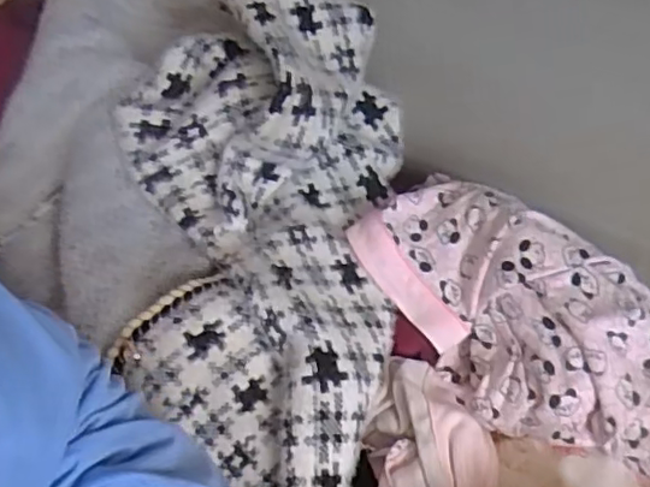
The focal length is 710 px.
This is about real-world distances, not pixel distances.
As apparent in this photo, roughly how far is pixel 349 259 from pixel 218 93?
184 millimetres

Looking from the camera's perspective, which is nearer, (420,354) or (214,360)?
(214,360)

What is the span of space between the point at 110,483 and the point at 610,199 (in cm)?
48.4

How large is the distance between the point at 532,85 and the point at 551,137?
50 millimetres

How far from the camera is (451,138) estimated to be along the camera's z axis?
67.6 cm

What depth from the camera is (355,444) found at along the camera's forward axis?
49.8 centimetres

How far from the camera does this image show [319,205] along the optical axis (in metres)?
0.623

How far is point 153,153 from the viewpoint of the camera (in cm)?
63.0

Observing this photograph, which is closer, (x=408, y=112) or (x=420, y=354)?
(x=420, y=354)

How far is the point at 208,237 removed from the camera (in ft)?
1.968

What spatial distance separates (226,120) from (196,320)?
189mm

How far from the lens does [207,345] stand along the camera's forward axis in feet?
1.697

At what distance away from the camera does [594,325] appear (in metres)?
0.515

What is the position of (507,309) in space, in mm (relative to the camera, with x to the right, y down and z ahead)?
(146, 53, 555)

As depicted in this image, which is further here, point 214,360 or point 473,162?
point 473,162

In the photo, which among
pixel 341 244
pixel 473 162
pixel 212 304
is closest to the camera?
pixel 212 304

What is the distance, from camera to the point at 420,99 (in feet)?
2.228

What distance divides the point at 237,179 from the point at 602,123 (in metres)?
0.319

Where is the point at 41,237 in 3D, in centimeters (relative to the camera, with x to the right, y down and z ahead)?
(-23.9, -0.4, 62.3)

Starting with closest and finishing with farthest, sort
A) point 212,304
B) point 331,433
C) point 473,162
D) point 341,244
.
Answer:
1. point 331,433
2. point 212,304
3. point 341,244
4. point 473,162

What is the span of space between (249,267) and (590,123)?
0.319 metres

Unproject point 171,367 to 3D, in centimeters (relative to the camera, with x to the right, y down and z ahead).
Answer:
(-10.8, 8.8, 50.7)

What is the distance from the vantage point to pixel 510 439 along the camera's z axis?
21.46 inches
